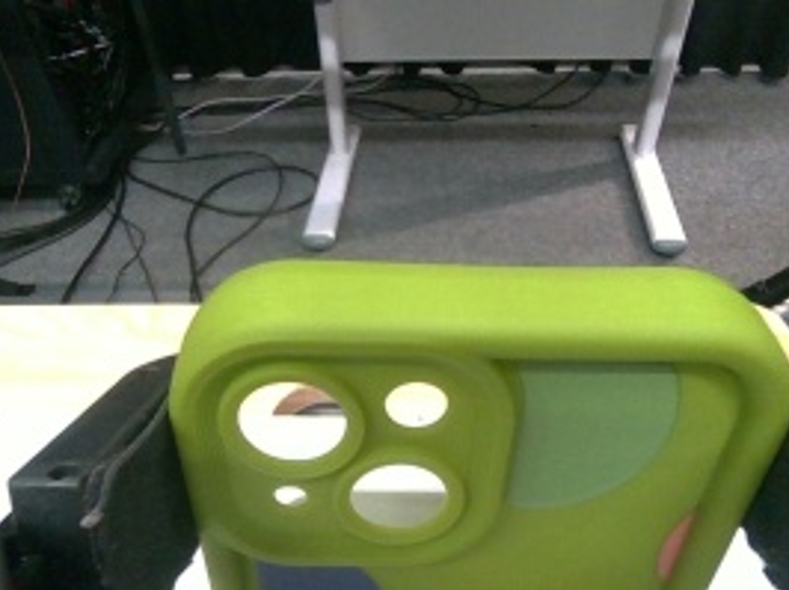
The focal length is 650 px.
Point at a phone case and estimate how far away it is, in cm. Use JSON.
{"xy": [482, 437], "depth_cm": 7.6}
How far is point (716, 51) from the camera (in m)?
1.888
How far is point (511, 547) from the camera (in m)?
0.087
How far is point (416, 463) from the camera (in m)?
0.079
